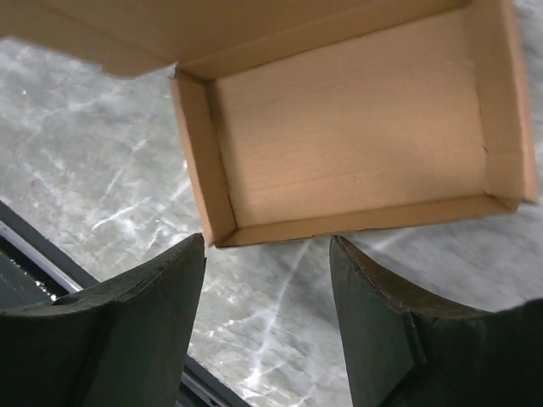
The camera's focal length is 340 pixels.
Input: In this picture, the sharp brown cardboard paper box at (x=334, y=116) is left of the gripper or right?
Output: Right
